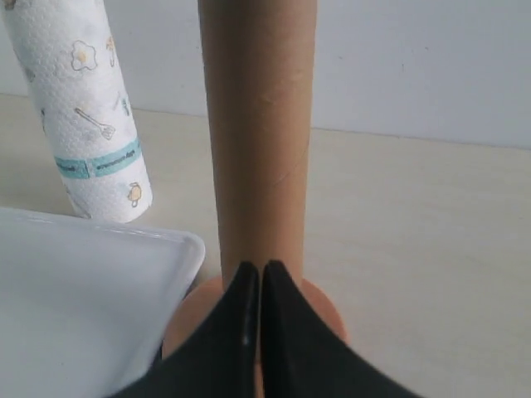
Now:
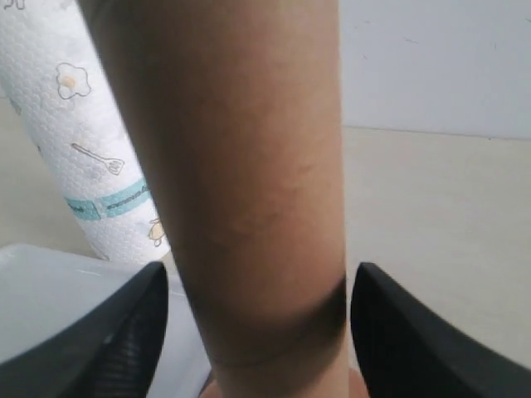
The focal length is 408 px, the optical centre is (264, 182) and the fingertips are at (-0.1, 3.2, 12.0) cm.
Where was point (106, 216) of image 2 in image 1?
[94, 176]
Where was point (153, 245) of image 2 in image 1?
[131, 205]
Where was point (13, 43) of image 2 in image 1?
[42, 21]
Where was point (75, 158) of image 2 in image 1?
[76, 122]
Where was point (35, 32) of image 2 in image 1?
[61, 14]
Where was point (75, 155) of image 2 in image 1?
[77, 119]
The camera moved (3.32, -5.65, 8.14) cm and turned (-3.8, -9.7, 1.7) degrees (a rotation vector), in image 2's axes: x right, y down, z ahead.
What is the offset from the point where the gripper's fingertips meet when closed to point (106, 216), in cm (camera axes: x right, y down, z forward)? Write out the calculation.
In image 1: (94, 176)
Lens distortion: small
Without the rotation = (94, 176) rotated by (3.8, 9.7, -1.7) degrees = (170, 154)
Disparity in x = 170 - 106 = 64 px
Pixels from centre = 170 - 264 = -94 px
Depth = (focal length * move right - pixels from centre * move ahead) / disparity = (408 * 3.32 - (-94) * 8.14) / 64 = (1354.56 - (-765.16)) / 64 = 2119.72 / 64 = 33.1 cm
Right of the camera = (x - centre x) * depth / focal length = (106 - 264) * 33.1 / 408 = -12.8 cm
Down from the camera = (y - centre y) * depth / focal length = (216 - 182) * 33.1 / 408 = 2.8 cm
Offset = (right, down, depth) - fingertips = (-12.8, 2.8, 33.1) - (-0.1, 3.2, 12.0) = (-12.7, -0.4, 21.1) cm
Would the fingertips close on that exact spot? no
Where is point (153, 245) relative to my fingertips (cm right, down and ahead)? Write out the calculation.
In image 1: (131, 205)
Lens distortion: small
Without the rotation = (131, 205) rotated by (3.8, 9.7, -1.7) degrees = (205, 180)
Disparity in y = 180 - 245 = -65 px
Pixels from centre = 180 - 182 = -2 px
Depth = (focal length * move down - pixels from centre * move ahead) / disparity = (408 * (-5.65) - (-2) * 8.14) / (-65) = (-2305.2 - (-16.28)) / (-65) = -2288.92 / (-65) = 35.2 cm
Right of the camera = (x - centre x) * depth / focal length = (153 - 264) * 35.2 / 408 = -9.6 cm
Down from the camera = (y - centre y) * depth / focal length = (245 - 182) * 35.2 / 408 = 5.4 cm
Offset = (right, down, depth) - fingertips = (-9.6, 5.4, 35.2) - (-0.1, 3.2, 12.0) = (-9.5, 2.2, 23.2) cm
Would the fingertips close on that exact spot? no
